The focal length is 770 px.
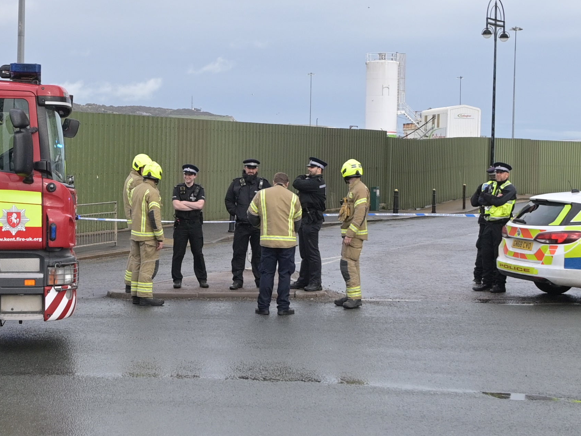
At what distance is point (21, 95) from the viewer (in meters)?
7.70

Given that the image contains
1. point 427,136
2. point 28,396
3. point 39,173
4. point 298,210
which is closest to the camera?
point 28,396

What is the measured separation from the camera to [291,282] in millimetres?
12149

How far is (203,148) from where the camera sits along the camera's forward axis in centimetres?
2287

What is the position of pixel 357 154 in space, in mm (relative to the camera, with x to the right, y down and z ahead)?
(2514, -2404, 29021)

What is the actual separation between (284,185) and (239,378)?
146 inches

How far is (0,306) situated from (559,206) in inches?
298

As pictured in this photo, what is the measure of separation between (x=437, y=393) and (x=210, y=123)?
57.5 feet

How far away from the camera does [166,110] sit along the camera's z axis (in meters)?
35.5

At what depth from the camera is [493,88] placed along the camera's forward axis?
111 feet

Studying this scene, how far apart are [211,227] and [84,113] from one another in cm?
478

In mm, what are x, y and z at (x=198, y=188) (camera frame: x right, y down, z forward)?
(-1384, -440, 11529)

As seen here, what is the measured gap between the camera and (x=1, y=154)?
24.9 feet

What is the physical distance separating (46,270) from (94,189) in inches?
479

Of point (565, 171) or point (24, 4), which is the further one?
point (565, 171)

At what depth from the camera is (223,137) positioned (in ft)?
77.1

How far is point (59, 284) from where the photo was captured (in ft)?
25.7

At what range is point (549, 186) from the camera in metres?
40.4

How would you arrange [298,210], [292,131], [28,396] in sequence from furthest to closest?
[292,131], [298,210], [28,396]

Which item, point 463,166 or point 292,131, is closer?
point 292,131

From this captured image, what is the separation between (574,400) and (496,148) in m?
32.8

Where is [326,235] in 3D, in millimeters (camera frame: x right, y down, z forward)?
(980, 458, 20715)

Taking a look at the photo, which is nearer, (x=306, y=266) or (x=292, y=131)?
(x=306, y=266)
